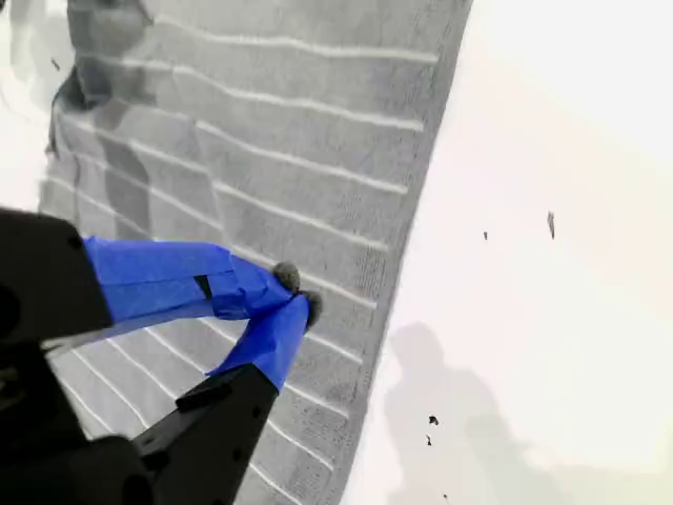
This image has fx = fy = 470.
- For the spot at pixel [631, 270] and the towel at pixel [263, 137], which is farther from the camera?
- the towel at pixel [263, 137]
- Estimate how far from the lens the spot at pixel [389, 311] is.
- about 20.0 centimetres
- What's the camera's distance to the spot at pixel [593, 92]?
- about 15.5 centimetres
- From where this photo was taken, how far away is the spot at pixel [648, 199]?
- about 14.8 centimetres
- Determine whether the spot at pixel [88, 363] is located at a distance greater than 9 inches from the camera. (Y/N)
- Y
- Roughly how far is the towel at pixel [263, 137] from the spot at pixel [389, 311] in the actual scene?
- about 10.7 centimetres
